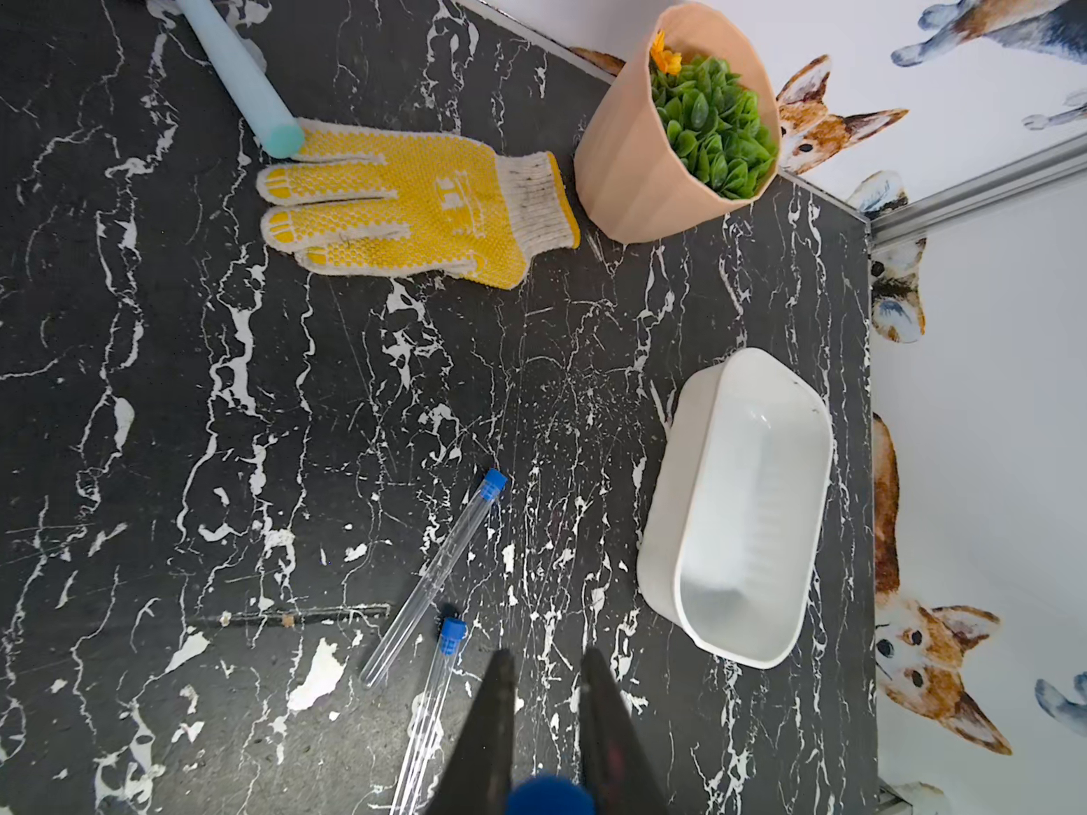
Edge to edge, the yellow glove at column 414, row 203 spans 105 mm.
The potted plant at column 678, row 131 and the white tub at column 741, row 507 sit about 341 mm from each other.
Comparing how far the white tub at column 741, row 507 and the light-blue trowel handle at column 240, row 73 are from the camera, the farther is the white tub.
